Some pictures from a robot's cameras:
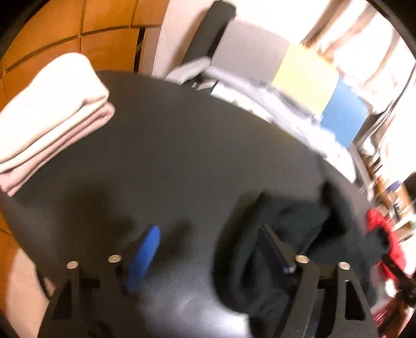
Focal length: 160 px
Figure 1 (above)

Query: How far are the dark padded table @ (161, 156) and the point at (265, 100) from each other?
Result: about 0.655 m
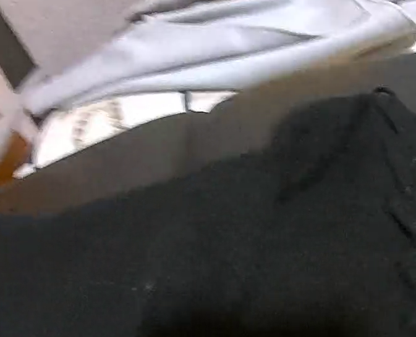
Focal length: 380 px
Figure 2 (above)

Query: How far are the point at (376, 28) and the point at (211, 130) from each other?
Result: about 0.295 m
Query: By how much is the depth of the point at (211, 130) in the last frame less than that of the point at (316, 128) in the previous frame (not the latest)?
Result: 0.498 m
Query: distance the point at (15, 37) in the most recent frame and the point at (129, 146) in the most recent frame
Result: about 0.846 m
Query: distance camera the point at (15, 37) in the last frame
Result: about 0.895 m
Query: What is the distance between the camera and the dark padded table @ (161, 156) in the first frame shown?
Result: about 0.242 m
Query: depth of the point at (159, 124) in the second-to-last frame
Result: about 0.283 m
